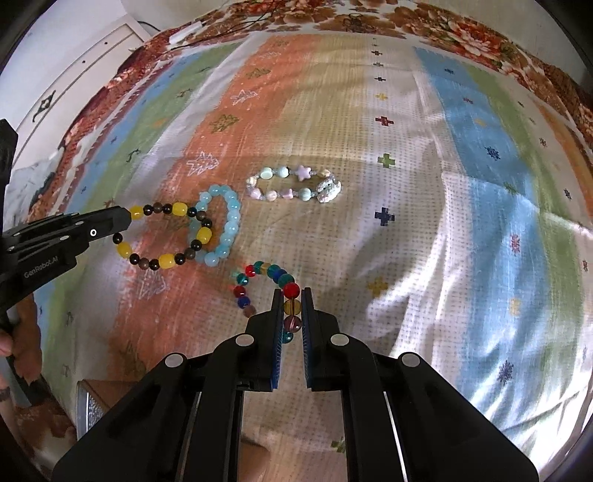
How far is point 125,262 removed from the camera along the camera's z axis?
0.190m

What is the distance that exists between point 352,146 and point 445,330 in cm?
17.9

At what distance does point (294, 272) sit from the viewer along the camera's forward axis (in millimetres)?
166

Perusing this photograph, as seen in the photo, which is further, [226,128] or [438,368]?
[226,128]

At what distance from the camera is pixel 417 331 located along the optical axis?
0.443ft

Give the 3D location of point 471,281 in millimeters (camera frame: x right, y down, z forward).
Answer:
(139, 30, 138)

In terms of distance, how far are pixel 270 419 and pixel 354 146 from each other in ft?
0.787

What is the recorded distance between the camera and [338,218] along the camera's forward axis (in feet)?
0.575

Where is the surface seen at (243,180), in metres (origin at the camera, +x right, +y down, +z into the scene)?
(-0.049, -0.060, 0.207)

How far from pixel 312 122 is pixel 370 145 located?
0.069m

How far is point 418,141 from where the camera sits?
0.192 m

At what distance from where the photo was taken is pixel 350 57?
0.282 m

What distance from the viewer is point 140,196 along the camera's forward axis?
22.2 centimetres

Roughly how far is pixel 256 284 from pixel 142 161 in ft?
0.804

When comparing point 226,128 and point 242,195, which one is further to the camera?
point 226,128

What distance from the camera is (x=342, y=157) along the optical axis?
0.196 metres

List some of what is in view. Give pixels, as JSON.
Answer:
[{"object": "white cabinet", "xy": [82, 89]}, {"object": "multicoloured glass bead bracelet", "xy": [274, 273]}]

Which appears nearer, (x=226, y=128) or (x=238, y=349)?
(x=238, y=349)
